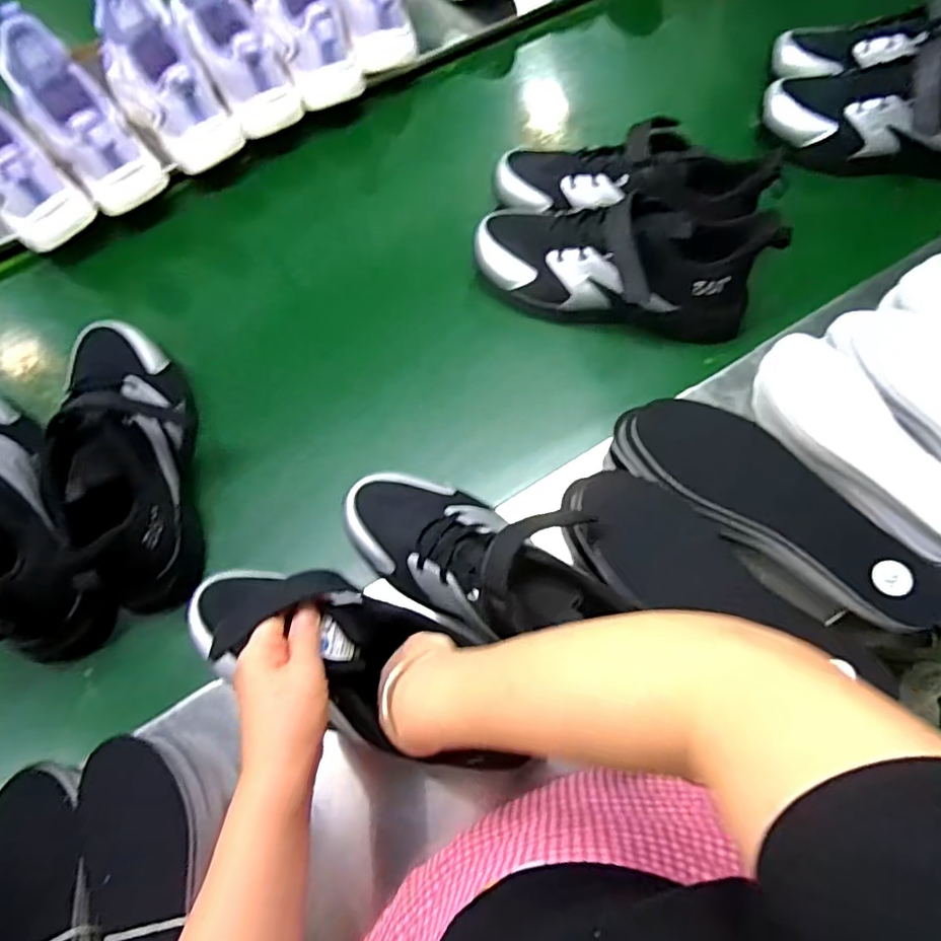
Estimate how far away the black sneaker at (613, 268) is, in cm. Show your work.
Opposite edges: (488, 215), (782, 248)
True size parallel to the image plane: about 29.4 cm
Size in the image = sqrt((782 - 488)^2 + (248 - 215)^2) = 296 px
Focal length: about 610 px
Distance = focal length * true size / size in the image = 610 * 29.4 / 296 = 60.6 cm
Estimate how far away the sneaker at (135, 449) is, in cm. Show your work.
Opposite edges: (112, 321), (133, 613)
True size parallel to the image plane: about 26.4 cm
Size in the image = sqrt((133 - 112)^2 + (613 - 321)^2) = 293 px
Distance = focal length * true size / size in the image = 610 * 26.4 / 293 = 55.0 cm
